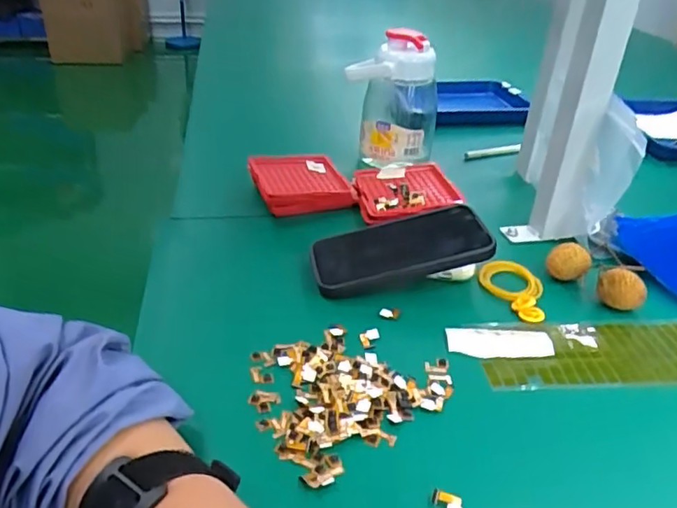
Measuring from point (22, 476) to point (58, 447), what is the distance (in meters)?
0.02

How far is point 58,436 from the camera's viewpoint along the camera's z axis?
0.27 meters

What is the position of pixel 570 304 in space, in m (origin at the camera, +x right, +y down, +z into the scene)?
(0.214, 0.046, 0.538)

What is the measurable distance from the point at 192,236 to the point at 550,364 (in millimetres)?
352

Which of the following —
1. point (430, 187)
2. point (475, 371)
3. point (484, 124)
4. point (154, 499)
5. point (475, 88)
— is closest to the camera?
point (154, 499)

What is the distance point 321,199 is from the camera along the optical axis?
1.925 ft

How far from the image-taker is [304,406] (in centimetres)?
38.1

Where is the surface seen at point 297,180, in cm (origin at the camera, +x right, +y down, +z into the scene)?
(-4.8, -8.5, 65.2)

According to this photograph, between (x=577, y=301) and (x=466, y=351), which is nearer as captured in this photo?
(x=466, y=351)

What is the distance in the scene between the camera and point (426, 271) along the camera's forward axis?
0.49 metres

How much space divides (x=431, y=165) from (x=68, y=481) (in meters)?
0.52

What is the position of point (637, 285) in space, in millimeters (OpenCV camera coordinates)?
(249, 26, 490)

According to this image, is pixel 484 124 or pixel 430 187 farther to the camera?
pixel 484 124

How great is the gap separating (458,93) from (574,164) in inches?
20.09

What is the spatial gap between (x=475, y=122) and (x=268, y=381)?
628 millimetres

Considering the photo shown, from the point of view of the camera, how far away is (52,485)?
255 mm

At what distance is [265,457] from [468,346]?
18.9 cm

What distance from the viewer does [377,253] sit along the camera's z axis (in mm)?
509

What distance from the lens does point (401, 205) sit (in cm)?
60.1

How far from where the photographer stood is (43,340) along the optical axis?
0.29 m

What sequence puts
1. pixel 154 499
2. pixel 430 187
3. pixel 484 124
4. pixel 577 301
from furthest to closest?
pixel 484 124
pixel 430 187
pixel 577 301
pixel 154 499

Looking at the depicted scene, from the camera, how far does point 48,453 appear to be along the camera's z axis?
26.1 centimetres

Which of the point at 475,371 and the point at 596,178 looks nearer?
the point at 475,371
